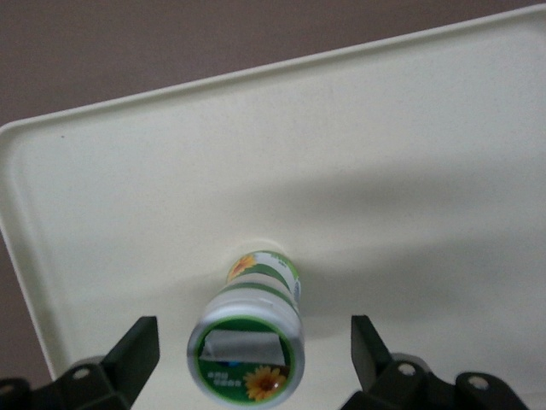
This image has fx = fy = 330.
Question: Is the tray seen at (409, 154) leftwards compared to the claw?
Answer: no

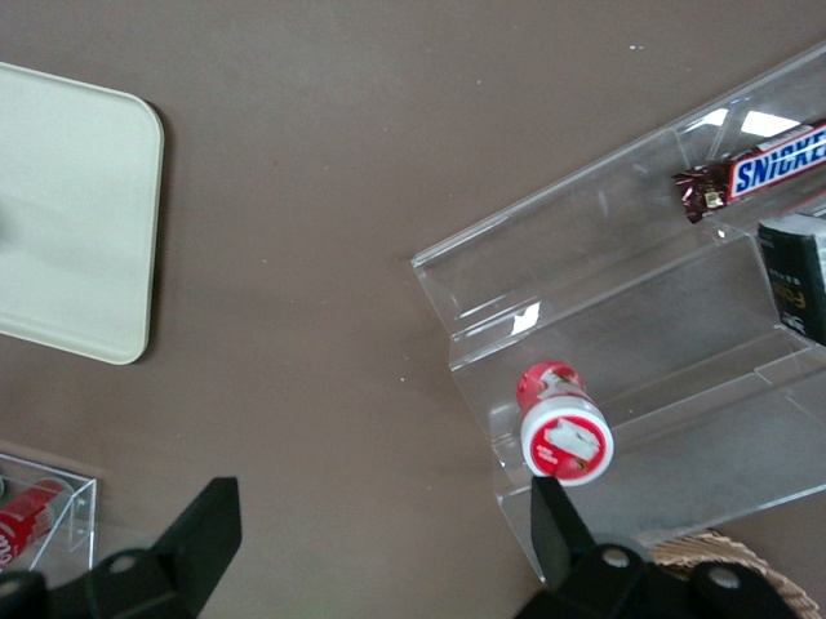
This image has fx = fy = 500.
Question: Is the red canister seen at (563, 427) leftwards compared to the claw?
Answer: no

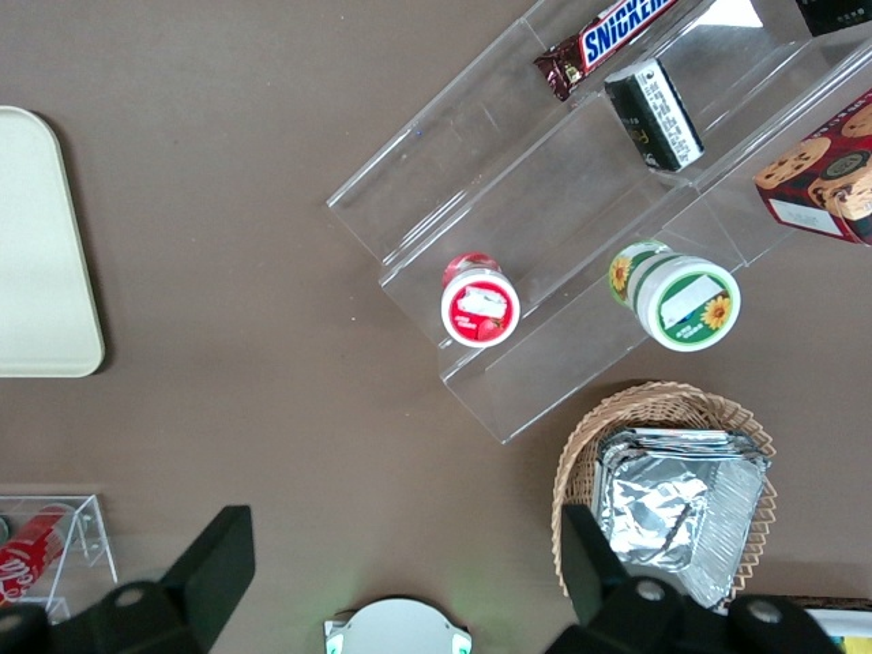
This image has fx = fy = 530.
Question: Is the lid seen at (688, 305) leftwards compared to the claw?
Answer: no

